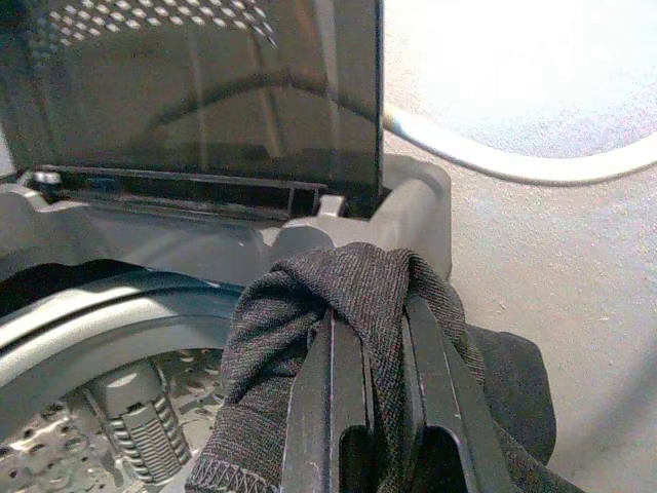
> From the spot at pixel (552,427), how far is the black garment near (354,282), in millimetres?
The direct distance between the spot at pixel (552,427) and the black garment near (354,282) works out to 100 millimetres.
> Compute the depth of the black garment near (354,282) in camera coordinates. [millimetres]
Measured from the camera, the black garment near (354,282) is 89 millimetres away.
> Does the spot at pixel (161,26) fall at a range of less than 700 millimetres from the camera?
Yes.
